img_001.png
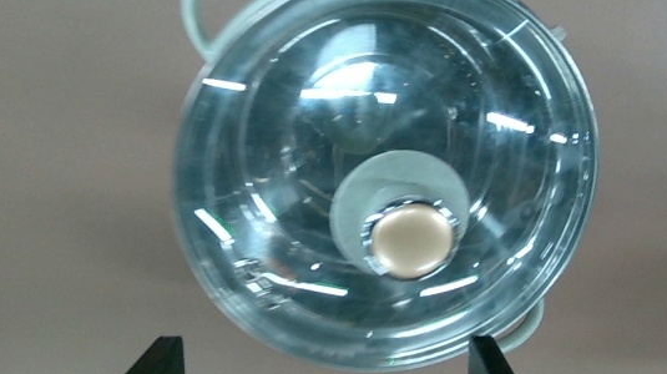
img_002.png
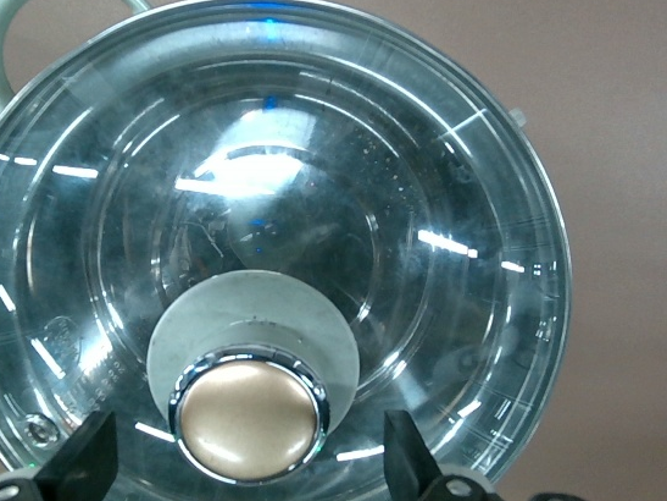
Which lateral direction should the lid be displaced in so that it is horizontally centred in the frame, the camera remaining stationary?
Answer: right
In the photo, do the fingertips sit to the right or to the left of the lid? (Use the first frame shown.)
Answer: left
